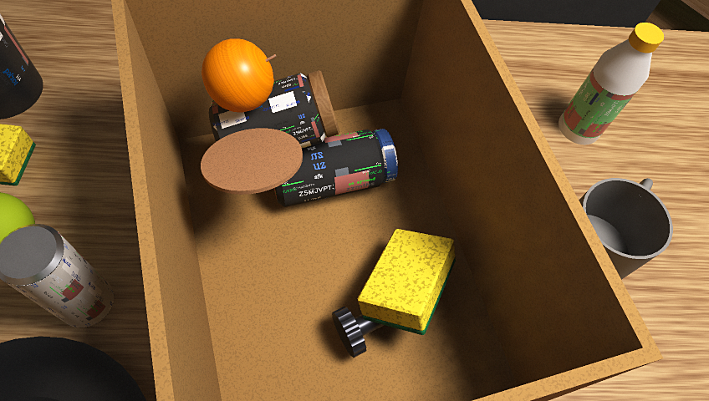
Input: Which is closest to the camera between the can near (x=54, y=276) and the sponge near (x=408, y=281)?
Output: The can
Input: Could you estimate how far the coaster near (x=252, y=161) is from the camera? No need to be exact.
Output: 47 cm
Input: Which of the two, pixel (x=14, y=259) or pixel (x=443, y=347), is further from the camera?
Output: Pixel (x=443, y=347)
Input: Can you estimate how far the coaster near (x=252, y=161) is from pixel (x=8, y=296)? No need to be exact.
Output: 30 cm
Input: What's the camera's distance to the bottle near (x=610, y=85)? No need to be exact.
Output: 59 cm
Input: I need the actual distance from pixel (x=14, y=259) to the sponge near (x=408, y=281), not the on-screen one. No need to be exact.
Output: 33 cm
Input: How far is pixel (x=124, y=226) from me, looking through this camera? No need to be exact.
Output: 59 cm
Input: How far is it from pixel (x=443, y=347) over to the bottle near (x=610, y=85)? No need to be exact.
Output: 34 cm
